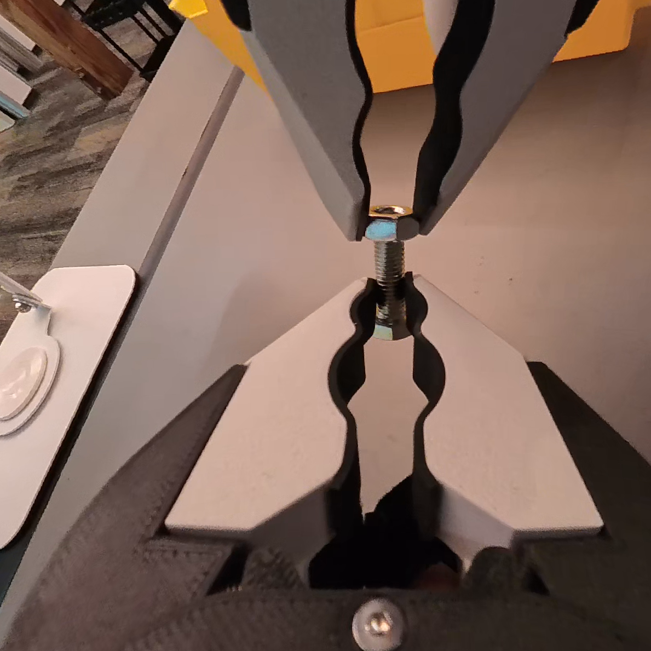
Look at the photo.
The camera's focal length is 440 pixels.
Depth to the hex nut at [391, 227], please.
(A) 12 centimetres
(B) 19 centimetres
(A)
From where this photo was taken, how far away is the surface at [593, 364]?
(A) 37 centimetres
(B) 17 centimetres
(B)
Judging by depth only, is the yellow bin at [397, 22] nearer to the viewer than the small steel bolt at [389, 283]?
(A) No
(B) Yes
(A)
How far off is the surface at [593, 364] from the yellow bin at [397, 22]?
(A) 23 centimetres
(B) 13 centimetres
(A)
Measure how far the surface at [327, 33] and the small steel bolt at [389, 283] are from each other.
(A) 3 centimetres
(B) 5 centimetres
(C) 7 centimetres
(C)
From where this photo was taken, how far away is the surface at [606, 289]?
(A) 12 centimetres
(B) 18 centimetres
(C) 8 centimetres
(B)
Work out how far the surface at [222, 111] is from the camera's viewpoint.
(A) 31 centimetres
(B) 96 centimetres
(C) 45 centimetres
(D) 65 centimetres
(C)
